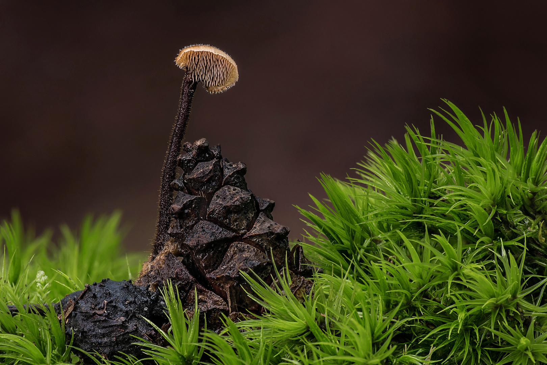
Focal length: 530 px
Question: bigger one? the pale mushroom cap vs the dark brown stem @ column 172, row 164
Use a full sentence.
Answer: Between the dark brown stem @ column 172, row 164 and the pale mushroom cap, the bigger item is the dark brown stem.

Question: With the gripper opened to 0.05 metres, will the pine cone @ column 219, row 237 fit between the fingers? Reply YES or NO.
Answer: YES

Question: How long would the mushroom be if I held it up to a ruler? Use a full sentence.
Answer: The actual length of the mushroom is close to 0.046 metres.

